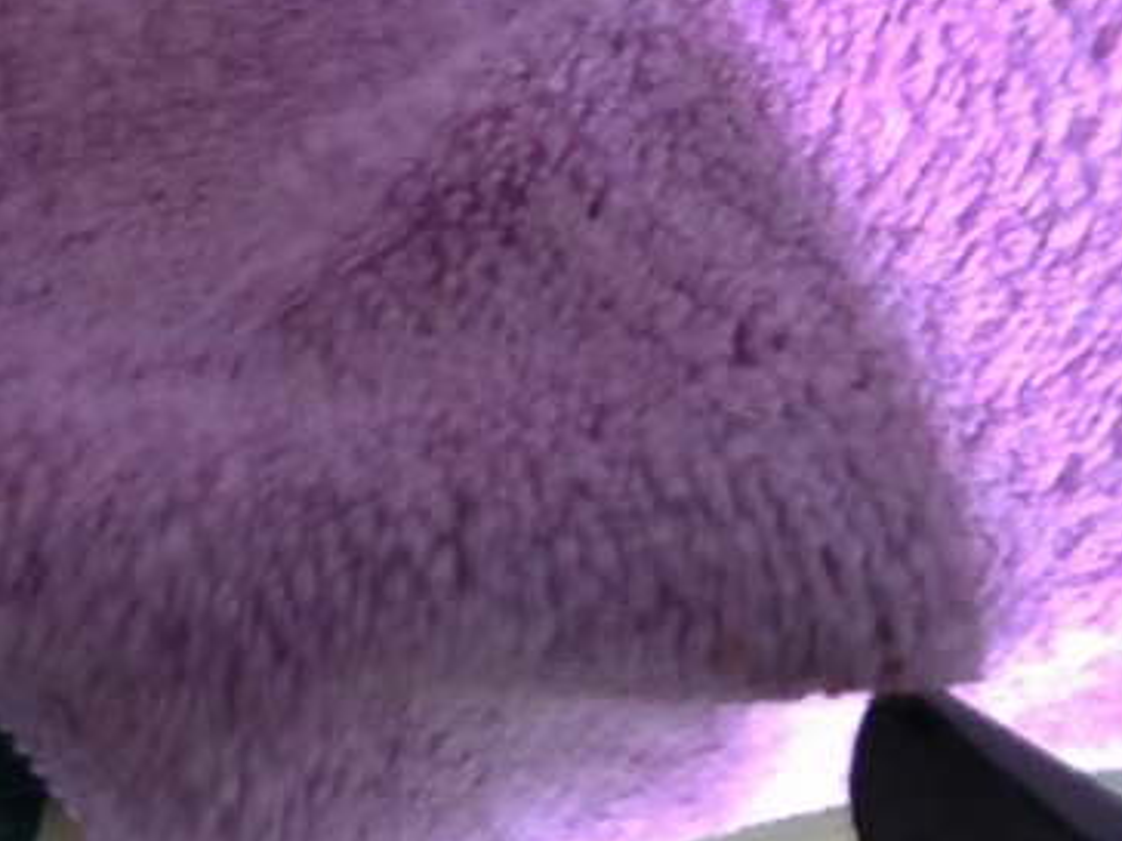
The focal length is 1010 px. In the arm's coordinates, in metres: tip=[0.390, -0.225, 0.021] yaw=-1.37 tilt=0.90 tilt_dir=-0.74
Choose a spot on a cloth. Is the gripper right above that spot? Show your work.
Cloth: at (488, 294)
Spot straight below the gripper: (429, 723)
Gap right in the picture ≈ 0.002 m
Gap up in the picture ≈ 0.040 m
Picture right, in the arm's axes = (cos(yaw), sin(yaw)) = (cos(-1.37), sin(-1.37)) = (0.199, -0.980)
Picture up, in the arm's axes = (-sin(yaw), cos(yaw)) = (0.980, 0.199)
Move = gap right × picture right + gap up × picture up = 0.002 × (0.199, -0.980) + 0.040 × (0.980, 0.199) = (0.040, 0.006) m
New position = tip + move = (0.390, -0.225) + (0.040, 0.006) = (0.430, -0.219) m
Length of the move = √(0.040² + 0.006²) = 0.040 m
Lined up (within 0.02 m)? 0.040 ≥ 0.02, so no
